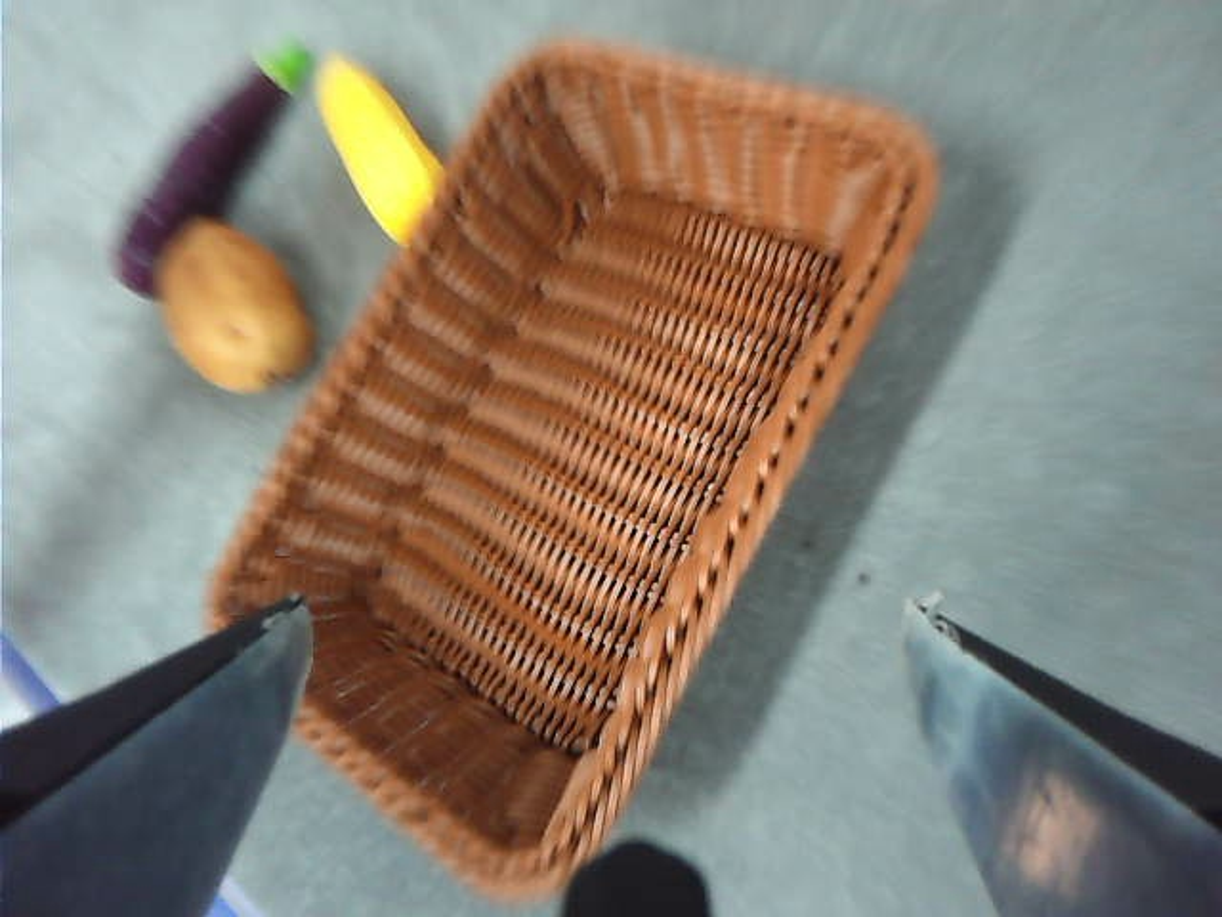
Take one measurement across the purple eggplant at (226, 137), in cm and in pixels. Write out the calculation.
Physical size ≈ 16.8 cm
Endpoints: (130, 286), (289, 43)
Size in pixels = √((289 - 130)² + (286 - 43)²) = 290 px
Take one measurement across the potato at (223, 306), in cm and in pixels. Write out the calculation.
Physical size ≈ 6.0 cm
Endpoints: (171, 333), (287, 275)
Size in pixels = √((287 - 171)² + (333 - 275)²) = 130 px
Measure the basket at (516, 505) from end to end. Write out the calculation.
Physical size ≈ 27.4 cm
Endpoints: (367, 791), (739, 76)
Size in pixels = √((739 - 367)² + (791 - 76)²) = 806 px
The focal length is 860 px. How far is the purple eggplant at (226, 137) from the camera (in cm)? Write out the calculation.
Depth = focal length × physical size / size in pixels = 860 × 16.8 / 290 = 49.8 cm
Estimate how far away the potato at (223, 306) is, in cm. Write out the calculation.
Depth = focal length × physical size / size in pixels = 860 × 6.0 / 130 = 39.7 cm
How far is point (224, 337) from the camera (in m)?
0.404
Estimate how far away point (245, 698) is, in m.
0.090
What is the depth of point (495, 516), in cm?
36.3
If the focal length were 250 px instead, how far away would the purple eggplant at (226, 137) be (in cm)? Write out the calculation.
Depth = focal length × physical size / size in pixels = 250 × 16.8 / 290 = 14.5 cm
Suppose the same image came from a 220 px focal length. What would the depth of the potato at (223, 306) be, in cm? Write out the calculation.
Depth = focal length × physical size / size in pixels = 220 × 6.0 / 130 = 10.2 cm
